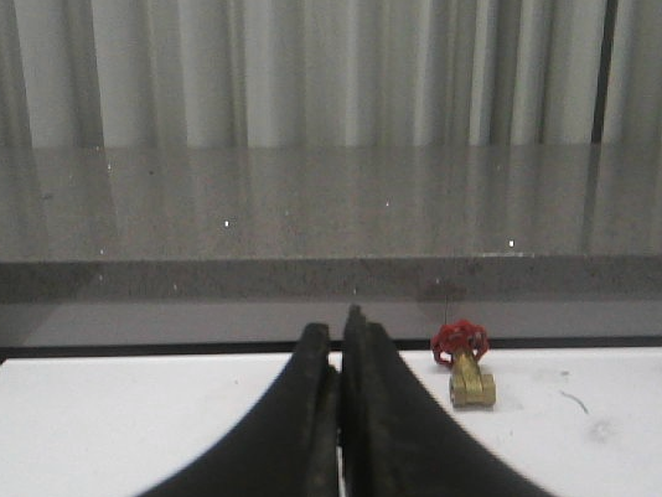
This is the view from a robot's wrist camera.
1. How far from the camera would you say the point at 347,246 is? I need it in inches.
About 23.6 inches from the camera.
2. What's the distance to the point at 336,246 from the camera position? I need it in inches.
About 23.6 inches from the camera.
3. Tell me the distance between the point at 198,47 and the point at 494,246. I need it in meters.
The distance is about 0.765 meters.
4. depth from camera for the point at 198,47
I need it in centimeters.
Approximately 112.3 centimeters.
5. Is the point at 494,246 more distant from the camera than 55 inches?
no
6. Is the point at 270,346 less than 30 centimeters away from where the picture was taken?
no
